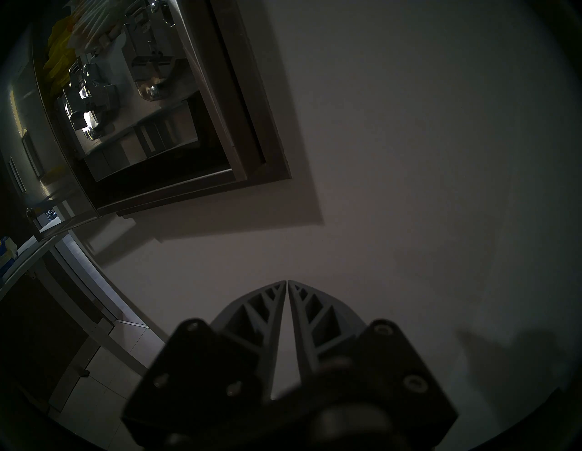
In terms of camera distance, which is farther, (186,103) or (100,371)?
(100,371)

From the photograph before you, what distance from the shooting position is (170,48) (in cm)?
16.5

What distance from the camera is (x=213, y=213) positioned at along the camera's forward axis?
0.323 metres

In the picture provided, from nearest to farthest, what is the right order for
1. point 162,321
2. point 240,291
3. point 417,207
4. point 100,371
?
point 417,207 → point 240,291 → point 162,321 → point 100,371

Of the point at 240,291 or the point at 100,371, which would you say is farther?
the point at 100,371

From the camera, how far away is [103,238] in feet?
1.465

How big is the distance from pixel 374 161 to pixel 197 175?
0.187 meters

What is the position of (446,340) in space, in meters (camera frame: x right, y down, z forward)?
(0.283, 0.208, 0.343)

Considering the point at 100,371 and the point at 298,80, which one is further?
the point at 100,371

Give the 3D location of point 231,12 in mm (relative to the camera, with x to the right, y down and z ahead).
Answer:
(-53, -200, 175)

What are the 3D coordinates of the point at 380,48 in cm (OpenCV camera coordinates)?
(8.2, -15.4, 17.0)

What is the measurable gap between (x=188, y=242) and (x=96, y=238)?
0.941 feet

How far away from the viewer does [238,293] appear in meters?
0.418

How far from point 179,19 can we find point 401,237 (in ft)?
1.037

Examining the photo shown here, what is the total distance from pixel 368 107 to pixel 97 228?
1.841 ft

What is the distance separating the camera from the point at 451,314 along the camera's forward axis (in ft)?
1.013

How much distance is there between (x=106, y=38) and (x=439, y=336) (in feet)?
2.083

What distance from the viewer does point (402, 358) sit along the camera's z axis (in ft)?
0.200

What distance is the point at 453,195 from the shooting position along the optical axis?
0.221 meters

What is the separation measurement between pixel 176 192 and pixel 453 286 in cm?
38.5

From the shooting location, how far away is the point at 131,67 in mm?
152

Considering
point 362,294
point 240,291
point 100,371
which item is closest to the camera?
point 362,294

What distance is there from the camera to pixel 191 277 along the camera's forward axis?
1.413ft
